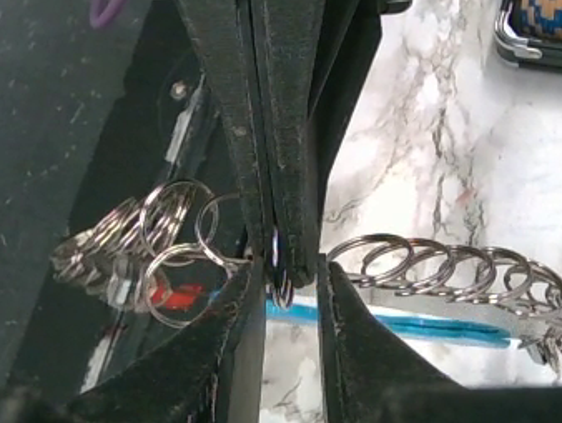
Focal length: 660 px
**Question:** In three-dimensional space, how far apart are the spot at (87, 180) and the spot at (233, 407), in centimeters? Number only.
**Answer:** 38

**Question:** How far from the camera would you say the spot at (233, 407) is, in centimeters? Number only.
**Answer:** 9

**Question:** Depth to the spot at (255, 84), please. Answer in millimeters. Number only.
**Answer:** 136

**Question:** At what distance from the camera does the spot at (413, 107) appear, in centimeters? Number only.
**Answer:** 38

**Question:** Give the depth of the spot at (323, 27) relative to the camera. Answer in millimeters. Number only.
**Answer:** 150

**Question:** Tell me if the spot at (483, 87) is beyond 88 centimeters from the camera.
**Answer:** no

